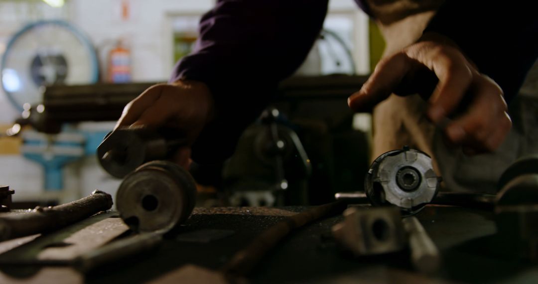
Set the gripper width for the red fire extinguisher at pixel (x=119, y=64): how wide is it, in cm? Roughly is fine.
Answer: It's about 17 cm across.
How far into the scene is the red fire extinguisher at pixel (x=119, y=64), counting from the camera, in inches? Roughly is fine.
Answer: Maybe 180 in.
